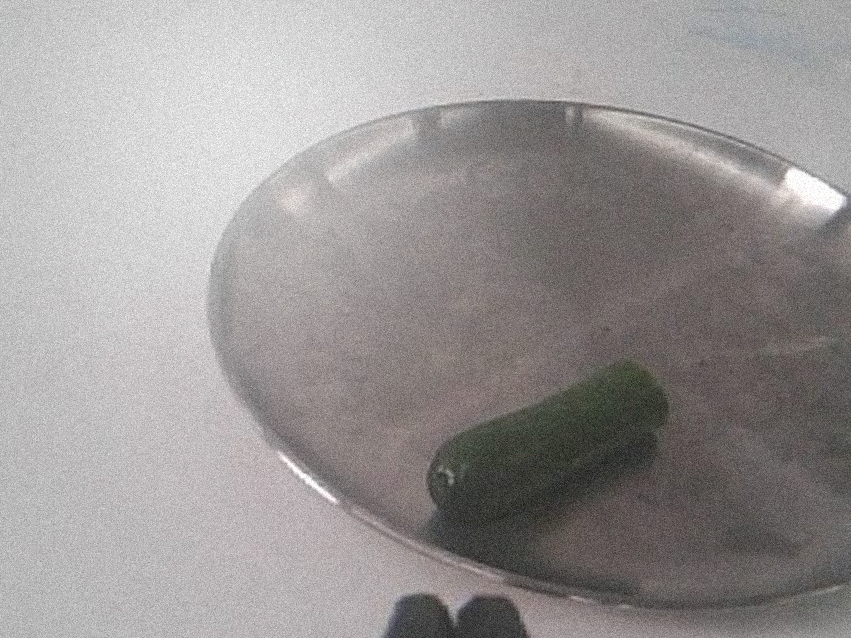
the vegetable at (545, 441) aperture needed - 2.7 centimetres.
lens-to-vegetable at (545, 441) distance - 31.3 centimetres.
